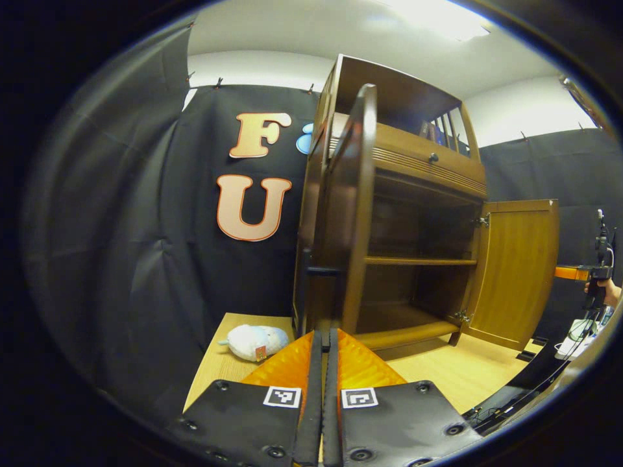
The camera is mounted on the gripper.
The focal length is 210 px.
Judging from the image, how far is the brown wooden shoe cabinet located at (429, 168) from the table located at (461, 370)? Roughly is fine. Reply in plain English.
708 mm
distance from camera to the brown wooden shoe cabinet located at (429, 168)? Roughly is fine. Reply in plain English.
That's 487 mm.
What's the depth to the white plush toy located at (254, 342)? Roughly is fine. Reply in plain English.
It's roughly 479 mm from the lens.
